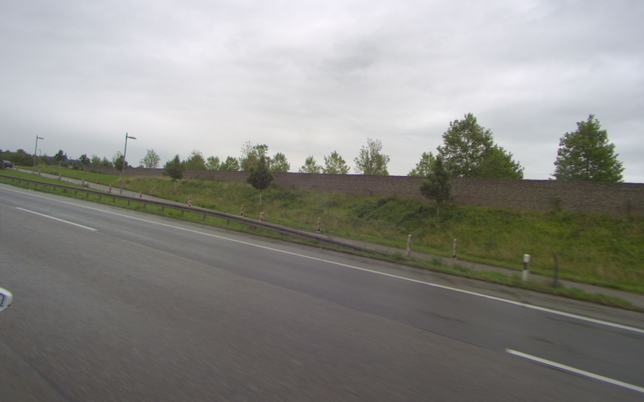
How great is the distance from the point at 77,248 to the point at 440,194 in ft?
72.6

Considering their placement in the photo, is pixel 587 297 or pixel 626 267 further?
pixel 626 267

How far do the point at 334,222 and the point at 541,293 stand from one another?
19.5m

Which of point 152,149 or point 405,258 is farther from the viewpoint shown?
point 152,149

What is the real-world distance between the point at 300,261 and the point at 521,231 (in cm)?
1831

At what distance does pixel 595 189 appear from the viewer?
21383mm

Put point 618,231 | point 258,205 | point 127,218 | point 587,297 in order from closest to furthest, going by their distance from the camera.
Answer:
1. point 587,297
2. point 127,218
3. point 618,231
4. point 258,205

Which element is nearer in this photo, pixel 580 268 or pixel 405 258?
pixel 405 258

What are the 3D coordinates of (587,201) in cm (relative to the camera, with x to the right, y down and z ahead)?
(1725, -55, 2160)

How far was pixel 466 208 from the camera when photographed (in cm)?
2563

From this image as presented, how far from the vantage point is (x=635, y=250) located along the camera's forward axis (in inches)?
707

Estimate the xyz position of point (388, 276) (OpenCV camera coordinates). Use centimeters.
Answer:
(176, 173, 889)

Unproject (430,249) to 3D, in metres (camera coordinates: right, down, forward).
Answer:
(6.67, 2.37, 20.71)

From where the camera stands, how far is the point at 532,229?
21.7 metres

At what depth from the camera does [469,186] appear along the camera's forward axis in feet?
86.5

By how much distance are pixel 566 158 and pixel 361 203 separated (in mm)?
19263

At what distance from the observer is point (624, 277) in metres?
16.5

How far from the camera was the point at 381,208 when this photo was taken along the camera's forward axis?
29.2 meters

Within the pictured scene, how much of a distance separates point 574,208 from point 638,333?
1912 centimetres

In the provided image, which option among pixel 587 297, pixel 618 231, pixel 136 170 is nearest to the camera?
pixel 587 297

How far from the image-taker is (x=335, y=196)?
34132 mm

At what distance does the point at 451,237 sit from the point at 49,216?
21847mm

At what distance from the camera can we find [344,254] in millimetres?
13052
